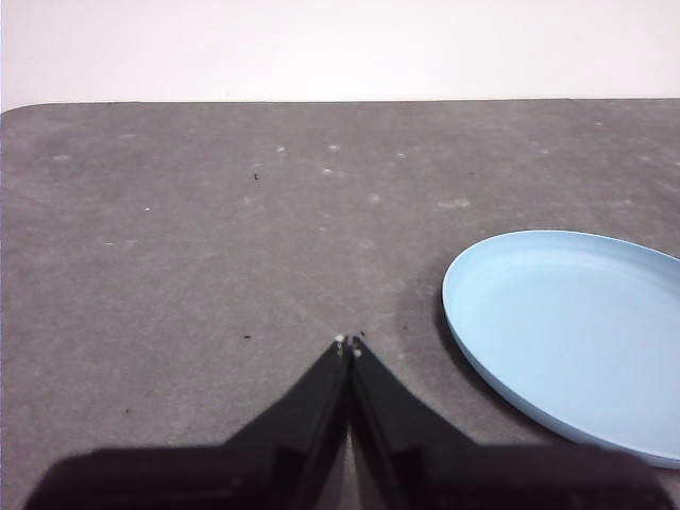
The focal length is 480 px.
Query: Can you tell how far pixel <630, 230> is from the camera?
Result: ~0.434 metres
Query: distance from camera to pixel <15, 70>?
Result: ~0.642 metres
Query: Report the depth value at pixel <566, 243>.
Result: ~0.375 metres
Query: distance from camera to the plate at <574, 328>?
Result: ~0.313 metres
